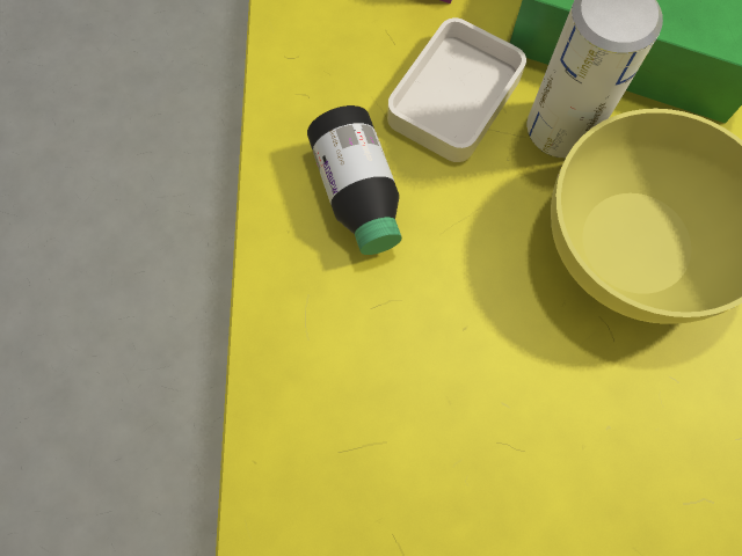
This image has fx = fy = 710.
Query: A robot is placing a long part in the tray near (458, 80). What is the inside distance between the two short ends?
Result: 3.7 inches
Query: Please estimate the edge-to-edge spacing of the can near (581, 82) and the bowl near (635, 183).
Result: 0.2 inches
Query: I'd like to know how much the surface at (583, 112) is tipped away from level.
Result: 90°
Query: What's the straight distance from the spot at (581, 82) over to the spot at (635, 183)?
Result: 4.3 inches
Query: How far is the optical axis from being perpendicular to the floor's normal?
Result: 71°
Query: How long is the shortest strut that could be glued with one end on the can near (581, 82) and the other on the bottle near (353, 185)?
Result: 4.4 inches
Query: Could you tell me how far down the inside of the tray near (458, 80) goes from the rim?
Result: 0.7 inches
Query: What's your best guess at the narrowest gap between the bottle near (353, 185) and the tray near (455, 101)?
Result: 0.7 inches
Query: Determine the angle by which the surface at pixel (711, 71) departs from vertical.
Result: 0°
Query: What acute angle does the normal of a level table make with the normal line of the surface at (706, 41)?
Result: 0°
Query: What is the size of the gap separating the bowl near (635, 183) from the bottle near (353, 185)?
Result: 3.9 inches
